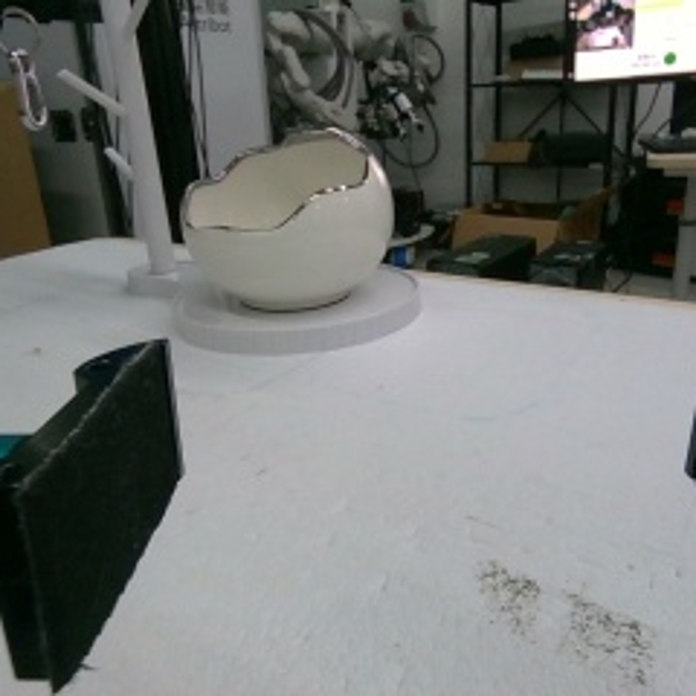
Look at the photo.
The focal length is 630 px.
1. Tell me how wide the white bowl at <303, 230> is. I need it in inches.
4.9 inches wide.
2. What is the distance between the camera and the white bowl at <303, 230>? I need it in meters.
About 0.350 meters.
